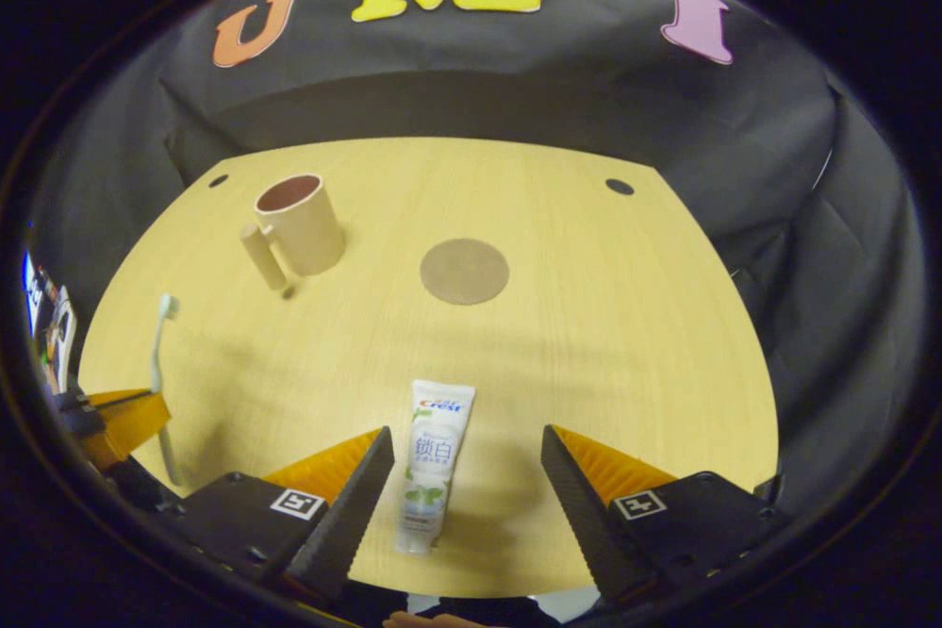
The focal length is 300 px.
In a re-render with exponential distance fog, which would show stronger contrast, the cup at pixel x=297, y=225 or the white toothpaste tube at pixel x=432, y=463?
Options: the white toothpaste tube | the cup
the white toothpaste tube
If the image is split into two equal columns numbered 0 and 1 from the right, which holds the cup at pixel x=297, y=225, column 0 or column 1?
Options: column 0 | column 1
column 1
